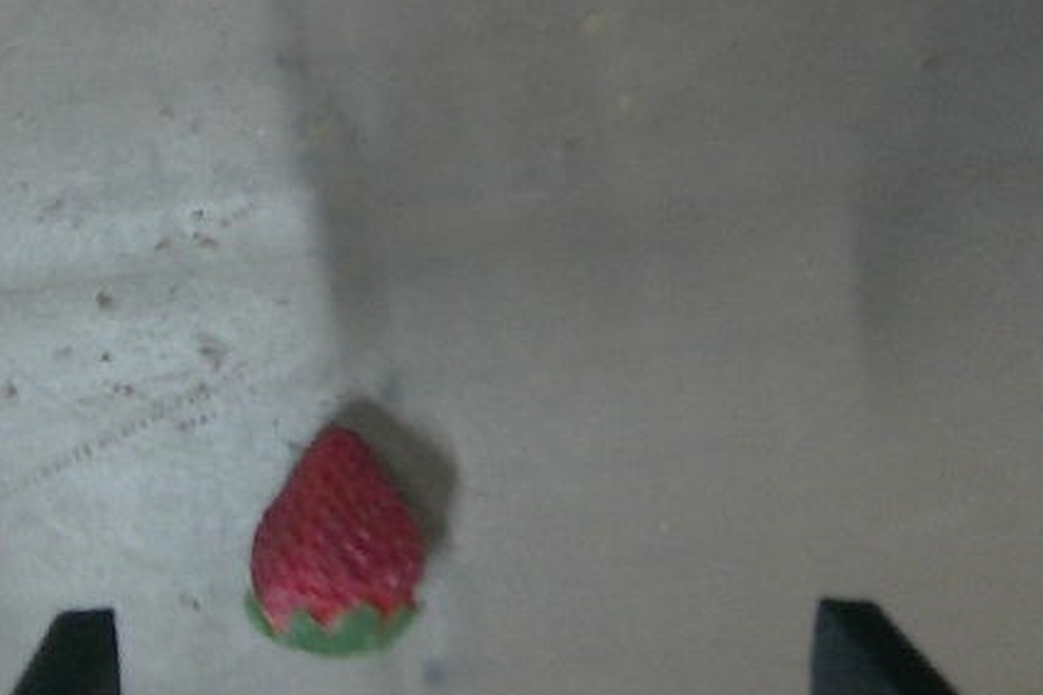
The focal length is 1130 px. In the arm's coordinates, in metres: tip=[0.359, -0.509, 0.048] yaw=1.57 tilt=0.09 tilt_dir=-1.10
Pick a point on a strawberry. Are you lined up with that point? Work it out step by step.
Strawberry: at (339, 546)
Where the gripper would land: (462, 507)
Error right in the picture ≈ -0.021 m
Error up in the picture ≈ 0.000 m
Picture right, in the arm's axes = (cos(yaw), sin(yaw)) = (cos(1.57), sin(1.57)) = (0.001, 1.000)
Picture up, in the arm's axes = (-sin(yaw), cos(yaw)) = (-1.000, 0.001)
Move = error right * picture right + error up * picture up = -0.021 * (0.001, 1.000) + 0.000 * (-1.000, 0.001) = (0.000, -0.021) m
Goal = tip + move = (0.359, -0.509) + (0.000, -0.021) = (0.359, -0.530) m
Length of the move = sqrt(0.000^2 + (-0.021)^2) = 0.021 m
Lined up (within 0.02 m)? 0.021 >= 0.02, so no
